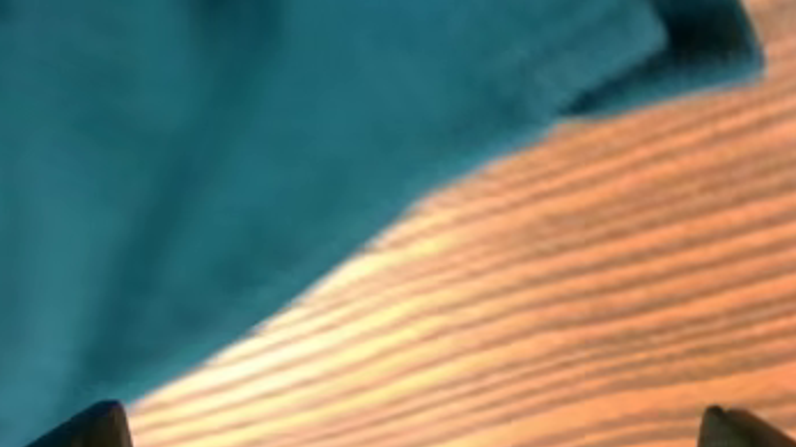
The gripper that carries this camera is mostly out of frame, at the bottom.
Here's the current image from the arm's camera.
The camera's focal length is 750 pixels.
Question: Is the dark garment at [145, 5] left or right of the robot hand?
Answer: left

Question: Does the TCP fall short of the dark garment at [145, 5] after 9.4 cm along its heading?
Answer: no

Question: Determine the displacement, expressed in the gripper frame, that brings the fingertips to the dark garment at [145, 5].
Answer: left: 5.7 cm, up: 3.9 cm and forward: 7.5 cm

